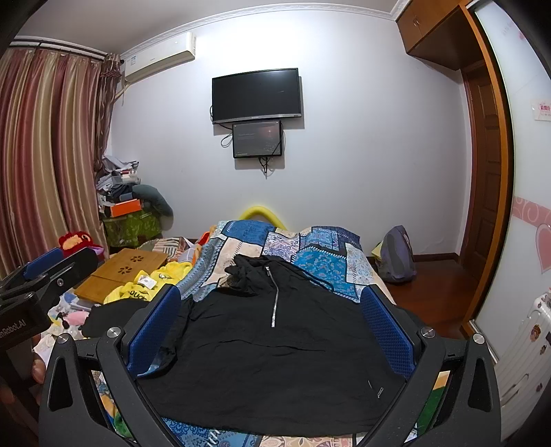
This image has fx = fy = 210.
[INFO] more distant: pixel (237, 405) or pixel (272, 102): pixel (272, 102)
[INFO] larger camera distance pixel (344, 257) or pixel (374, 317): pixel (344, 257)
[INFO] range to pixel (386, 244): 1.557 metres
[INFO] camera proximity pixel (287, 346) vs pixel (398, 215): pixel (287, 346)
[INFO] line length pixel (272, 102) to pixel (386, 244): 1.464 metres
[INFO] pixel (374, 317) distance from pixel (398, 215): 1.893 metres
